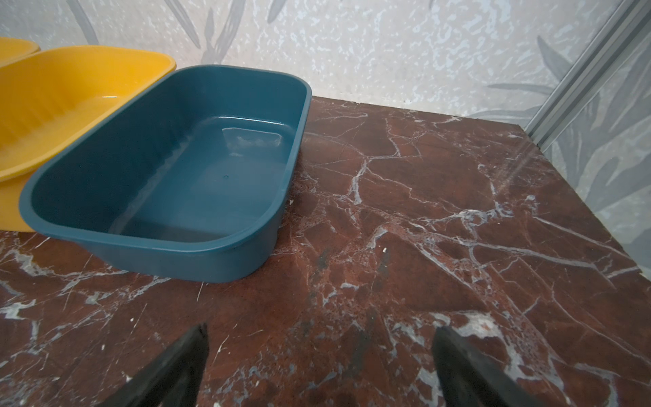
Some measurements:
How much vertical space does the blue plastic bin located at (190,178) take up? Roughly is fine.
Its top is 0.07 m up.

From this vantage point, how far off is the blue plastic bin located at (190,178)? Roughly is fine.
0.24 m from the camera.

